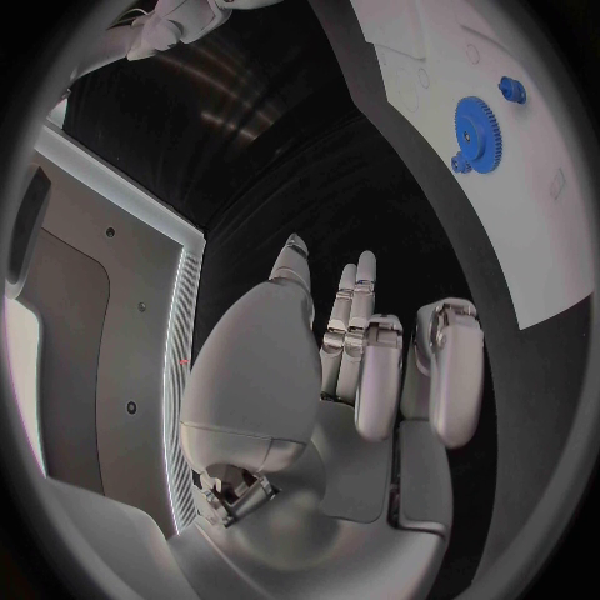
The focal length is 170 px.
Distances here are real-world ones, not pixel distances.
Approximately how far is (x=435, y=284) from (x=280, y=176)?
3.183 feet

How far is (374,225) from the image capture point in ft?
1.895

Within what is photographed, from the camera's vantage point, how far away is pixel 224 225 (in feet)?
4.135

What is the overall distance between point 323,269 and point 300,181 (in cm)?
47.4

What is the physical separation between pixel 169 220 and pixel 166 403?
1239mm

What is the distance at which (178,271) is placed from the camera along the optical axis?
1.220 meters

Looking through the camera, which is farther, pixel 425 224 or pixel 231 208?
pixel 231 208

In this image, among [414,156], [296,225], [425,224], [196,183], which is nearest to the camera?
[414,156]

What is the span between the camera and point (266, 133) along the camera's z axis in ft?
2.855

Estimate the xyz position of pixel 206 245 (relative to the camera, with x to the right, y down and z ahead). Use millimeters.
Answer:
(-884, -409, 1396)

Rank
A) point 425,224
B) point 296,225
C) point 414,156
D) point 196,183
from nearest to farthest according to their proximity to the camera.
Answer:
point 414,156 < point 425,224 < point 296,225 < point 196,183

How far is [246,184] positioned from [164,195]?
2.663ft

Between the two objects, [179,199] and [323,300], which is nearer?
[323,300]

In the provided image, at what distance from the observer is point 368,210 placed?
60.3 centimetres

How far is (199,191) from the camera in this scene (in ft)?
3.757

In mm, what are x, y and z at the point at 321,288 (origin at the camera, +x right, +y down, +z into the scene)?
(77, -39, 654)

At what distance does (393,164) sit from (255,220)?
813 millimetres

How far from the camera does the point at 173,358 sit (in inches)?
41.83

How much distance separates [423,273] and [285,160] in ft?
3.253

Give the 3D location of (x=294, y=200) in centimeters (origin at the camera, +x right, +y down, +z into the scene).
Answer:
(-4.1, -42.9, 84.6)

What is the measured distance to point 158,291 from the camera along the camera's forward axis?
106.2 centimetres

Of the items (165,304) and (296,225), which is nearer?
(296,225)

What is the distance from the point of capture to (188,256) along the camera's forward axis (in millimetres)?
1303
